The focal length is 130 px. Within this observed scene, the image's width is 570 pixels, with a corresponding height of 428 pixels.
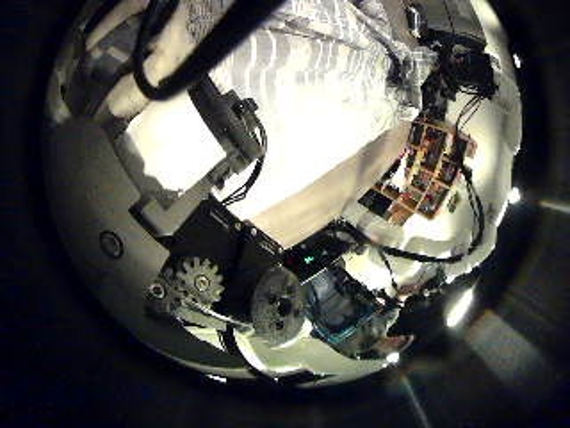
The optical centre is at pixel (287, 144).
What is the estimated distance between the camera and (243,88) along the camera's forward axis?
0.416ft

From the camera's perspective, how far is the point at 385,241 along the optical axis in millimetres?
356

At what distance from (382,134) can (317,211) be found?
0.307 metres

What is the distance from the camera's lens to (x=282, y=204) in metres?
0.228

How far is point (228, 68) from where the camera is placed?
4.49 inches

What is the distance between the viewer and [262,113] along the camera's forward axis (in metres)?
0.147

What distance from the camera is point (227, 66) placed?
11.2 cm

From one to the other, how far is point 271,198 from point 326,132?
0.457 ft

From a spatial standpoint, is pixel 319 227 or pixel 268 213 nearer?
pixel 268 213

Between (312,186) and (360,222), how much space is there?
387mm

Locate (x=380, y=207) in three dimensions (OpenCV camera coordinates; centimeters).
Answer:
(179.7, 122.4, 211.6)

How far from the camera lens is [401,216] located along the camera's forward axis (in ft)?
6.018

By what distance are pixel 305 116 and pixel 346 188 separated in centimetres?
26.8

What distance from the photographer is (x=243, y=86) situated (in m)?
0.126

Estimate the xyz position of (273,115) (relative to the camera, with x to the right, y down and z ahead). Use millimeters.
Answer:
(-16, -34, 155)

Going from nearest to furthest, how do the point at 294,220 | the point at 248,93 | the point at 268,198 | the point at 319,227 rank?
1. the point at 248,93
2. the point at 268,198
3. the point at 294,220
4. the point at 319,227

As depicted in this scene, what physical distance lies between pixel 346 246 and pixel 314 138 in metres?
0.571

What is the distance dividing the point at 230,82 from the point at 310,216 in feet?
1.029

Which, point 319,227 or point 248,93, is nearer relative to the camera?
point 248,93

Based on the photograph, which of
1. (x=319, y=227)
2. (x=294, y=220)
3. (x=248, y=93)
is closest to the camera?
(x=248, y=93)

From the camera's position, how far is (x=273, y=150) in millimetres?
171

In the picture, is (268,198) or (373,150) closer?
(268,198)

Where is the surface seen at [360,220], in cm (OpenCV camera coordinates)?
(29.5, 30.5, 45.4)
